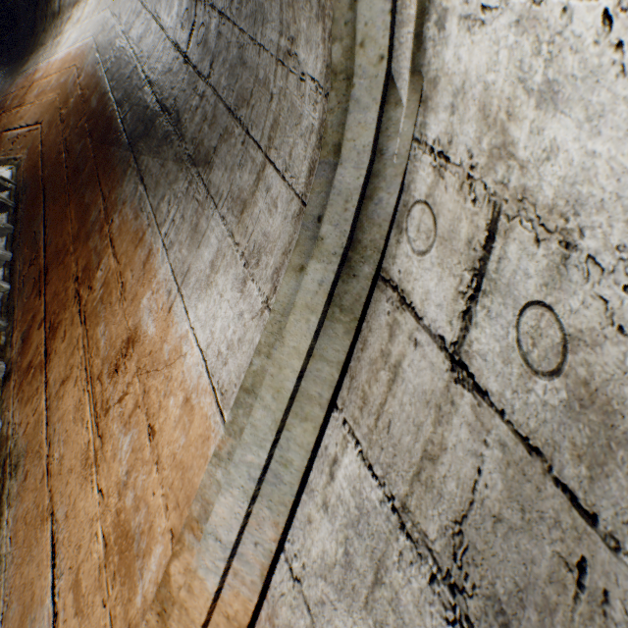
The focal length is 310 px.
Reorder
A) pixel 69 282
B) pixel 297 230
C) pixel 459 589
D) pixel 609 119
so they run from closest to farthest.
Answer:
pixel 609 119 < pixel 459 589 < pixel 297 230 < pixel 69 282

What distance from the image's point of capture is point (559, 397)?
53 cm

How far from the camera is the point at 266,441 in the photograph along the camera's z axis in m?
0.73

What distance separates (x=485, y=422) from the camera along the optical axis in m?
0.59

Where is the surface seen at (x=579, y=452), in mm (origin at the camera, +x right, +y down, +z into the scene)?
(425, 222, 502)

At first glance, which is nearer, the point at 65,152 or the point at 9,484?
the point at 9,484

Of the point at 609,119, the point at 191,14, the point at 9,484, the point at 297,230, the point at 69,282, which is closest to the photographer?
the point at 609,119

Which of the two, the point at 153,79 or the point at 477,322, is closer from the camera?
the point at 477,322

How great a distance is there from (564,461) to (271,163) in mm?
1124

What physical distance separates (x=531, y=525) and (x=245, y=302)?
829 millimetres

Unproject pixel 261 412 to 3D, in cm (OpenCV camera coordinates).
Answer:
(-13, 24, 76)

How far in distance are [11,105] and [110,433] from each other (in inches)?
190

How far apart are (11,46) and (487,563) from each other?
8102mm

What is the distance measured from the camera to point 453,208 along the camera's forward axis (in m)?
0.68

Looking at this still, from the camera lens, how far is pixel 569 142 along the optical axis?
0.52 meters

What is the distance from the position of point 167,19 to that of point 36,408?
2427mm

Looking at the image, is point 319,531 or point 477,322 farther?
point 319,531

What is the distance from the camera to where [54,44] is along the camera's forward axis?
143 inches

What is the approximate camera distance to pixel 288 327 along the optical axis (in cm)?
80

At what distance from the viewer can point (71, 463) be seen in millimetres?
1129

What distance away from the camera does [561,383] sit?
529 mm

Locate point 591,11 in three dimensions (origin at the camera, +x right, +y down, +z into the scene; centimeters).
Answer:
(41, -45, 47)

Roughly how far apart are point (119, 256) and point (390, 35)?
1332 millimetres
